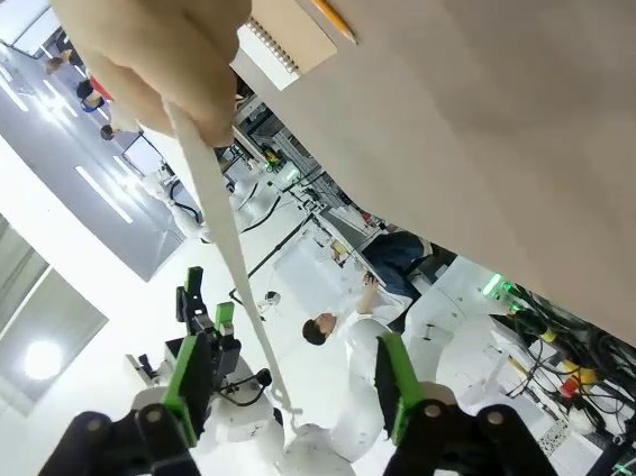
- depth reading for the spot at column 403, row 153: 43.1 centimetres.
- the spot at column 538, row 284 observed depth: 38.5 centimetres.
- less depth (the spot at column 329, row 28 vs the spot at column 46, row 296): The spot at column 329, row 28.
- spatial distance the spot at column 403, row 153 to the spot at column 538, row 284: 20.3 centimetres.
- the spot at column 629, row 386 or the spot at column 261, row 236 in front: The spot at column 629, row 386.
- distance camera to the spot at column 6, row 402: 367.5 centimetres.
